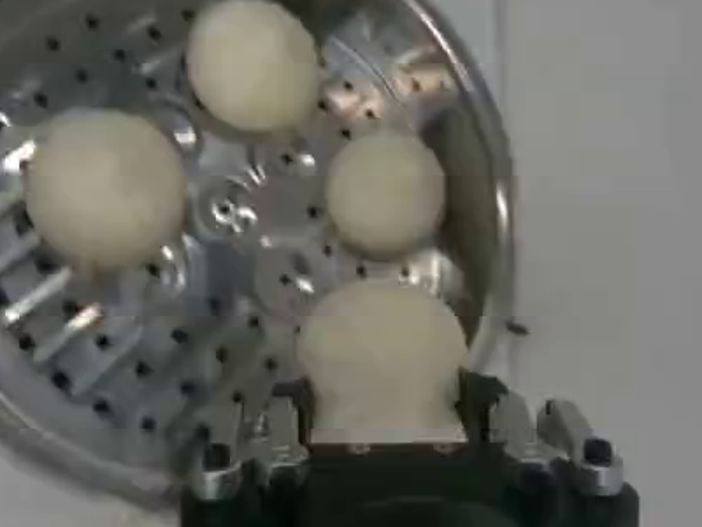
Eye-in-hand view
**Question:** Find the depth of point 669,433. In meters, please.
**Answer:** 0.431m

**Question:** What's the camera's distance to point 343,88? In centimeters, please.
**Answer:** 37.0cm

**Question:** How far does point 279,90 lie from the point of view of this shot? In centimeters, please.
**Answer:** 31.6cm

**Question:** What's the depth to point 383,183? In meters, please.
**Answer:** 0.330m

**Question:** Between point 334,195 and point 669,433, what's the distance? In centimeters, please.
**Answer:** 31.3cm

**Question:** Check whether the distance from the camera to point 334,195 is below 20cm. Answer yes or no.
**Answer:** No

